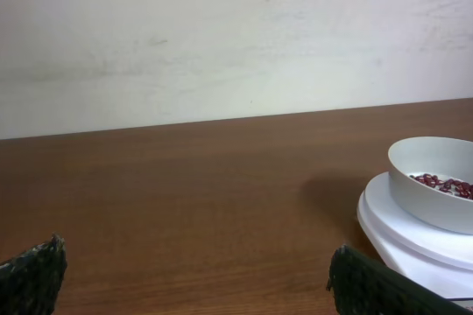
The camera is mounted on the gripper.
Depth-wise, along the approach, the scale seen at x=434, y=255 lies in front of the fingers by 0.11 metres.
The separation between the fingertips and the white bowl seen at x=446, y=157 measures 0.36 metres.
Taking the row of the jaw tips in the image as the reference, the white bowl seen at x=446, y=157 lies above it.
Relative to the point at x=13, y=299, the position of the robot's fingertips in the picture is higher.
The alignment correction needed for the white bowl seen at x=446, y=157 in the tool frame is 0.28 metres to the right and 0.07 metres down.
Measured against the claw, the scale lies right.
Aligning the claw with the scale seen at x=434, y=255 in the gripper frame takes 0.21 metres to the right and 0.11 metres down.
